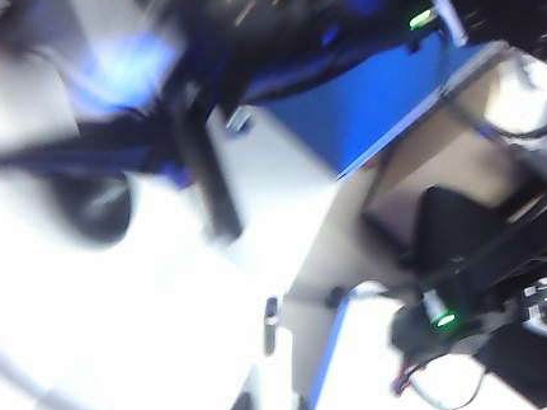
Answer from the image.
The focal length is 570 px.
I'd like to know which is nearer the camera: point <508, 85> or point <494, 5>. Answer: point <494, 5>
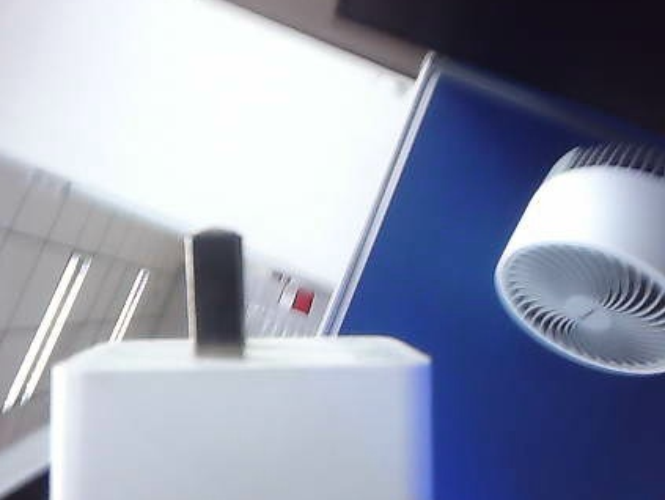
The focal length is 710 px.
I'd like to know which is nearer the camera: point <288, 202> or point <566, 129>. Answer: point <566, 129>
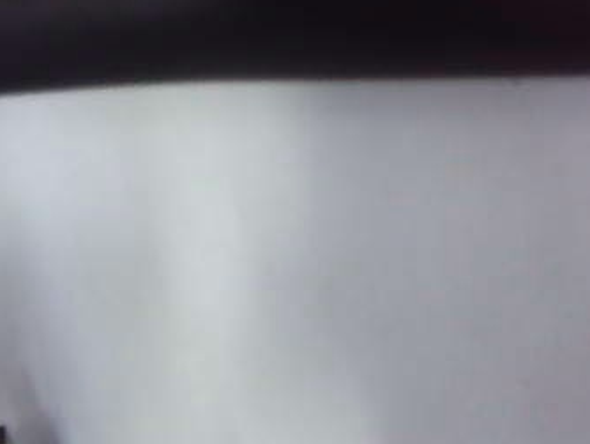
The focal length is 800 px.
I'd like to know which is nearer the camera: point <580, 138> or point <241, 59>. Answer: point <241, 59>
